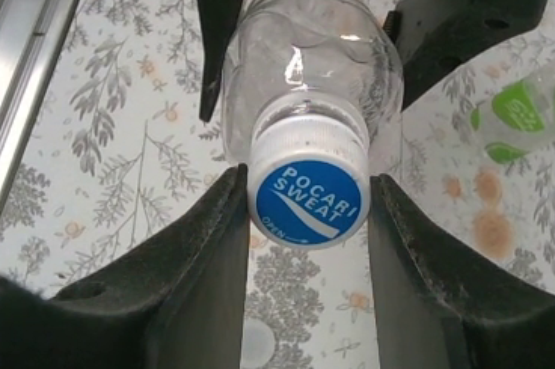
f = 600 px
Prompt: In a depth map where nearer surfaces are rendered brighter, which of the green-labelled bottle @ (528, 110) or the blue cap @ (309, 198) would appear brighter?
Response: the blue cap

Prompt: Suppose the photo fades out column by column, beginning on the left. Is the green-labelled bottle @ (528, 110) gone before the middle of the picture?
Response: no

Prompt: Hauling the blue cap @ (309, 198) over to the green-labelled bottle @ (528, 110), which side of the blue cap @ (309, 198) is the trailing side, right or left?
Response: left

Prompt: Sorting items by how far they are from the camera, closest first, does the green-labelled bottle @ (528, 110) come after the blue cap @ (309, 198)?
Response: yes

